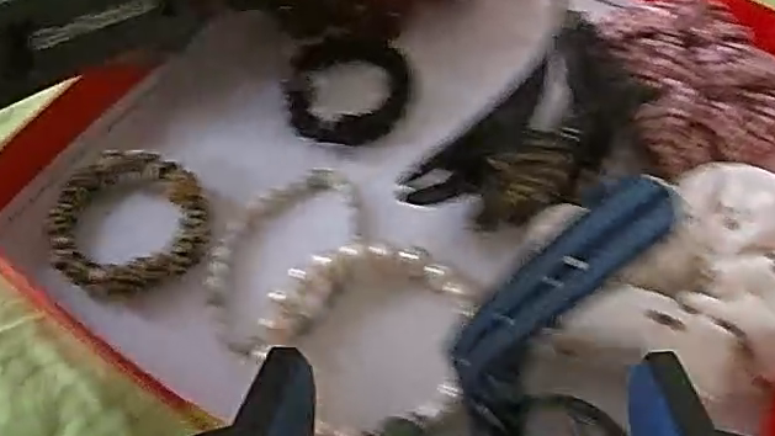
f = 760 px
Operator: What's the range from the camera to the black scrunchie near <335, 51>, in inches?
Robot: The black scrunchie near <335, 51> sits about 11.8 in away.
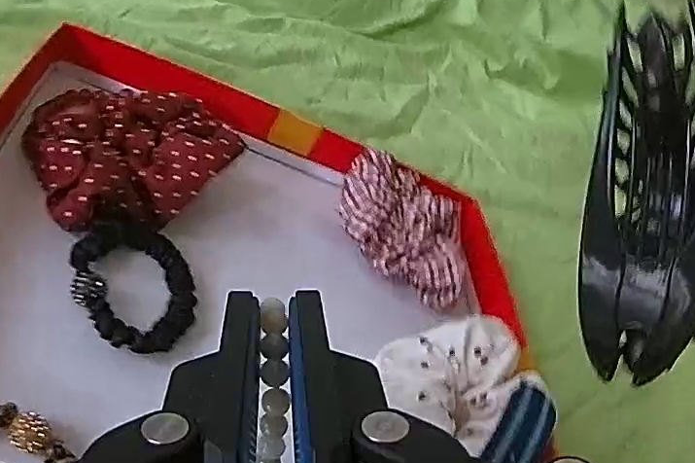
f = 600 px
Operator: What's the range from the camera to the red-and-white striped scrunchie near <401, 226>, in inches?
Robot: The red-and-white striped scrunchie near <401, 226> sits about 11.5 in away.
